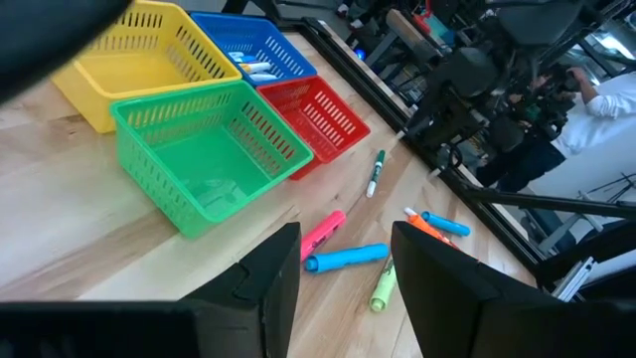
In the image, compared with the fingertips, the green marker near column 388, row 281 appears lower.
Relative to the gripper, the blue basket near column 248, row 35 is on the left.
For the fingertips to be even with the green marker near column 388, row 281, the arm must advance 199 mm.
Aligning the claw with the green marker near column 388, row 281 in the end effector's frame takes 64 mm right and 168 mm down.
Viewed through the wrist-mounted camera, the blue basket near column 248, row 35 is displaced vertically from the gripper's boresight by 97 mm up.
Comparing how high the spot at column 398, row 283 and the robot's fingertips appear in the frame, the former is lower.
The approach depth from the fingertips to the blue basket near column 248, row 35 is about 415 mm.
